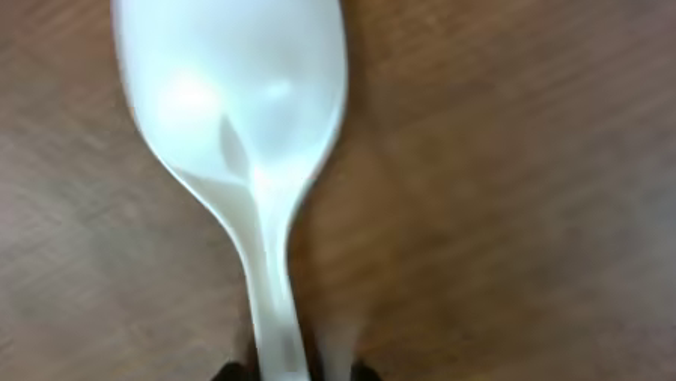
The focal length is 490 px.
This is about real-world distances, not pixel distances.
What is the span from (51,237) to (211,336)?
0.04 meters

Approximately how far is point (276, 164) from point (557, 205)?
4.9cm

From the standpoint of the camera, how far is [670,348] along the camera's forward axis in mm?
93

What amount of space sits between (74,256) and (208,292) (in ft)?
0.09

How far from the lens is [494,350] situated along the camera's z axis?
3.72 inches

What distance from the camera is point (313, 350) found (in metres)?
0.10

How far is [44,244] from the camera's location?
94 mm

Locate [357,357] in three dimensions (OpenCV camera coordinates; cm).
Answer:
(0.4, 3.3, 9.6)

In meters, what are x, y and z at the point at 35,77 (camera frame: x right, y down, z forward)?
(-0.056, -0.021, 0.086)

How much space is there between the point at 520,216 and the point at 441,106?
0.079 ft

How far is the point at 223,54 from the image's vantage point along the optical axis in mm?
80

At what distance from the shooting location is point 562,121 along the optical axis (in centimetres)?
8.4

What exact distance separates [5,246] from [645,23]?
0.403 feet

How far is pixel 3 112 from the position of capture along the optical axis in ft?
0.29

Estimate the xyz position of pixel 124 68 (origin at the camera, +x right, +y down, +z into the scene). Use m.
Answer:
(-0.038, -0.021, 0.083)

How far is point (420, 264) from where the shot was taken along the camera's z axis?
0.299ft

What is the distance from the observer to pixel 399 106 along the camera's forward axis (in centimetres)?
8.5

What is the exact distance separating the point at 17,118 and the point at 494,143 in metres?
0.09
